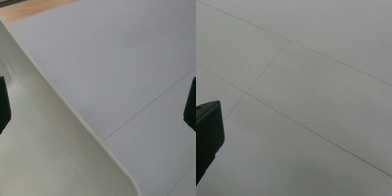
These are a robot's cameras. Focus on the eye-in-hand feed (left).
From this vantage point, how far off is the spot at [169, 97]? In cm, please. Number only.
28.7

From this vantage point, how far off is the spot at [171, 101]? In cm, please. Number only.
28.2

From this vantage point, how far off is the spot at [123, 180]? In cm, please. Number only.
12.5

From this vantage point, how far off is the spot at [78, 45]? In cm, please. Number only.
33.2

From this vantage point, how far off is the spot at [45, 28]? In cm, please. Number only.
34.7

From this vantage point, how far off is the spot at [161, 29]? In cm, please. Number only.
39.7

